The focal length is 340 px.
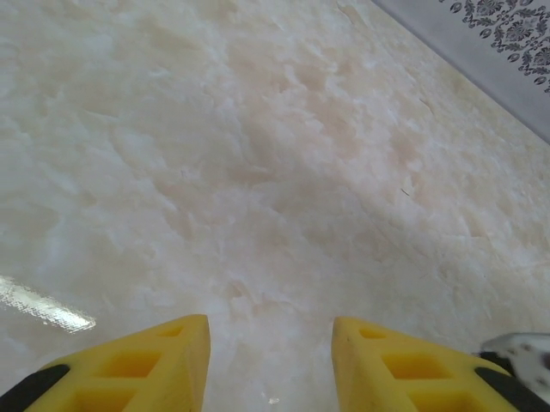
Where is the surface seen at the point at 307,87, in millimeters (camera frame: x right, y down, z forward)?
(39, -127, 353)

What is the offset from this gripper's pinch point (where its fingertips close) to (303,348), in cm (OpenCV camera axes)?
(2.6, 7.3, 16.6)

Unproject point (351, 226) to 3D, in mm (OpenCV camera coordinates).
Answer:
(76, 16, 316)

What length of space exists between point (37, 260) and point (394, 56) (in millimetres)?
450

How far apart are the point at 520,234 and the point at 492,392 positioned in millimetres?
466

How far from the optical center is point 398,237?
1.103ft

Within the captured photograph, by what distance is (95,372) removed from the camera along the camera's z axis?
0.063 metres

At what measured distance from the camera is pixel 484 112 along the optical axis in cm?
49.1

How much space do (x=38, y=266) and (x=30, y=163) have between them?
70 millimetres

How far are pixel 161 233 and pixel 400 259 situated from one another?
22.5 centimetres

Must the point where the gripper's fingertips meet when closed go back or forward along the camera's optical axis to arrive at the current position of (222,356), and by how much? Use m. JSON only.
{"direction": "forward", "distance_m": 0.140}

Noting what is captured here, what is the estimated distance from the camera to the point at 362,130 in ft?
1.203

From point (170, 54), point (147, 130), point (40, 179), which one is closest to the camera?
point (40, 179)

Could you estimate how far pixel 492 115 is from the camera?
49.9 cm

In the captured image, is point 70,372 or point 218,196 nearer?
point 70,372

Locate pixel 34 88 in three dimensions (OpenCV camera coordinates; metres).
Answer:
(-0.168, -0.086, 0.240)

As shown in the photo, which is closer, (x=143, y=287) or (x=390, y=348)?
(x=390, y=348)

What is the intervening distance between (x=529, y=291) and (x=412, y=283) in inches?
7.43

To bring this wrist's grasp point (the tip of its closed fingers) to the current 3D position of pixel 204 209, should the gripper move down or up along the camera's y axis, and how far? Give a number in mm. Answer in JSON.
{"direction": "up", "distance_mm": 34}

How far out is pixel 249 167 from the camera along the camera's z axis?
292 millimetres

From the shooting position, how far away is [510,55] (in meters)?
0.493

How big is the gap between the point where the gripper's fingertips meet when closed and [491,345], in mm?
145

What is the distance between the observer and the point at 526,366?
0.530ft

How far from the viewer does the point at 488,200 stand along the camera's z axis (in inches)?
16.64

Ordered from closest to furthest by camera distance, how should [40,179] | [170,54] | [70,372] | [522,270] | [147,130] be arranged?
[70,372] < [40,179] < [147,130] < [170,54] < [522,270]

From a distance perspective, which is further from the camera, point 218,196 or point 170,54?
point 170,54

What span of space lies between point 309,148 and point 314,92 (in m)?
0.072
